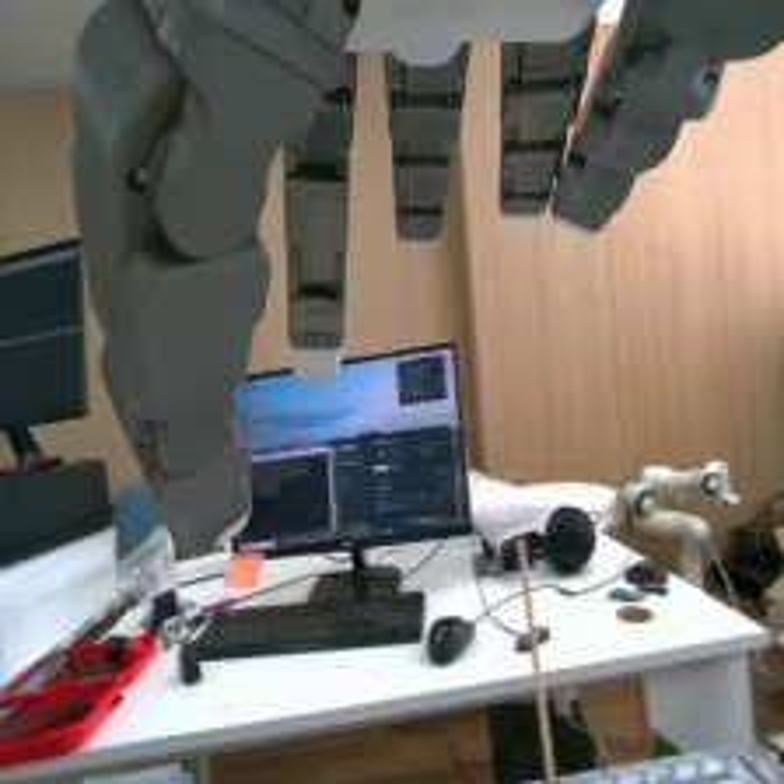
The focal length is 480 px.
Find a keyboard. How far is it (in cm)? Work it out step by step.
Position in the image: (397, 617)
Edges: (196, 639), (422, 616)
Size in pixels = √((422 - 196)² + (639 - 616)²) = 227 px
True size ≈ 43.5 cm
Distance = focal length · true size / size in pixels = 480 · 43.5 / 227 = 92.0 cm
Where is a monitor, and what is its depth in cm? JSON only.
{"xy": [43, 306], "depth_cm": 113.4}
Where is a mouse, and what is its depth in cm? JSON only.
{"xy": [449, 638], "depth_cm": 76.1}
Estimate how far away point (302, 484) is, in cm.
108.9
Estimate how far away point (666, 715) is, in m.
0.738
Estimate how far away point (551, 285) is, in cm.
264.2
